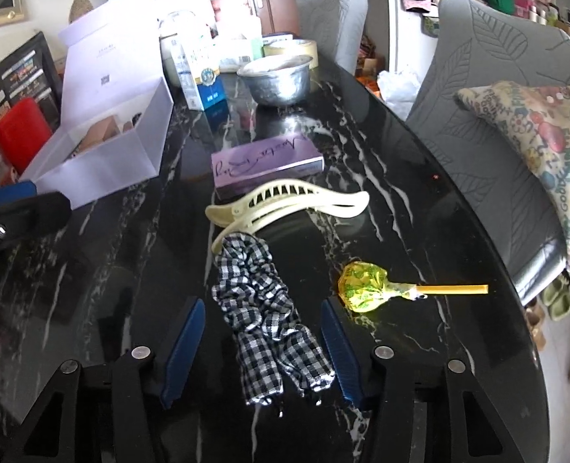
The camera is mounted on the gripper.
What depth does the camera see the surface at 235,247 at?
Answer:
13.6 cm
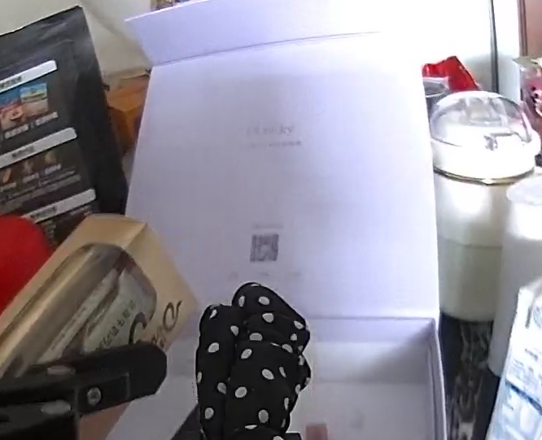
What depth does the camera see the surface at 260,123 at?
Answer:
36.9 cm
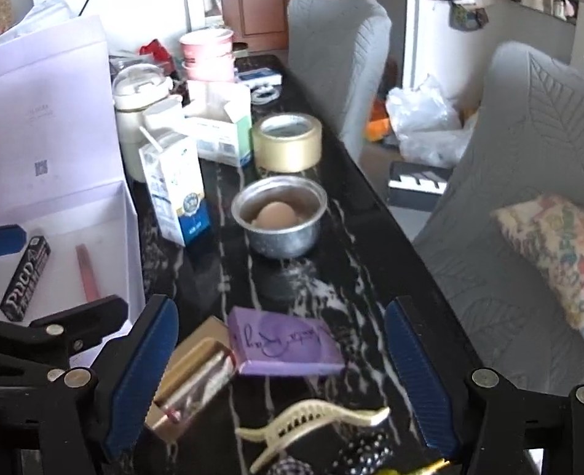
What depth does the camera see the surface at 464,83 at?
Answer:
197.1 cm
